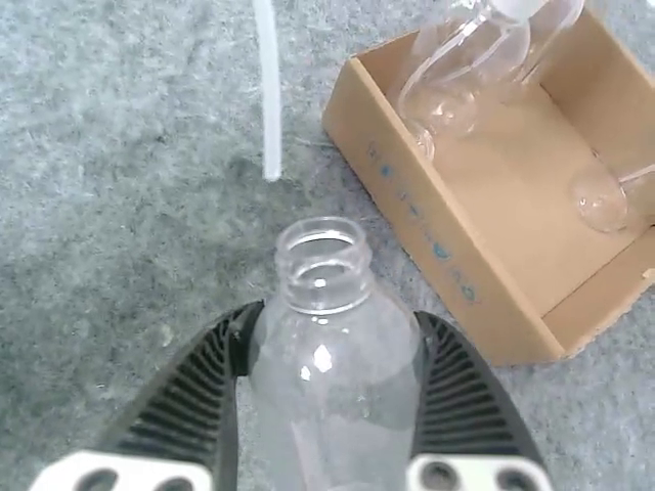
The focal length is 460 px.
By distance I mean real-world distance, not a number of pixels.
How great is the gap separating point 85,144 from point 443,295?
0.189 m

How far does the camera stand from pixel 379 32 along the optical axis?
0.952ft

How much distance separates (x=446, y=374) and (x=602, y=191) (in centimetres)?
24.1

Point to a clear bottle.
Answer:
[328,358]

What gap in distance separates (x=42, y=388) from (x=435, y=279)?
17.8 cm

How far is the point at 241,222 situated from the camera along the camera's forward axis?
0.227m

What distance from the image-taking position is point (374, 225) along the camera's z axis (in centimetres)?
24.3

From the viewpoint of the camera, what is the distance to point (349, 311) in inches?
4.44

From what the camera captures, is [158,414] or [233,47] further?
[233,47]

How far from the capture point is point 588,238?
274mm

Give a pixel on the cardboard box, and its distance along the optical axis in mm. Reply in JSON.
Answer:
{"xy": [430, 219], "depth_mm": 205}

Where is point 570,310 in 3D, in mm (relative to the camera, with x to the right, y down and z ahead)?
(117, 32, 232)

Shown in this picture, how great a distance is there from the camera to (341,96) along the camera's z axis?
0.718 feet

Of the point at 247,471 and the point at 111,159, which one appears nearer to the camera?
the point at 247,471

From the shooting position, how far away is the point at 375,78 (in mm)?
224

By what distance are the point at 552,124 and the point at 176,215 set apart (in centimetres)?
23.6

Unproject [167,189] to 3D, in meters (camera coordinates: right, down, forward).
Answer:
(-0.083, -0.027, 0.224)

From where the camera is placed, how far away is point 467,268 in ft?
0.656
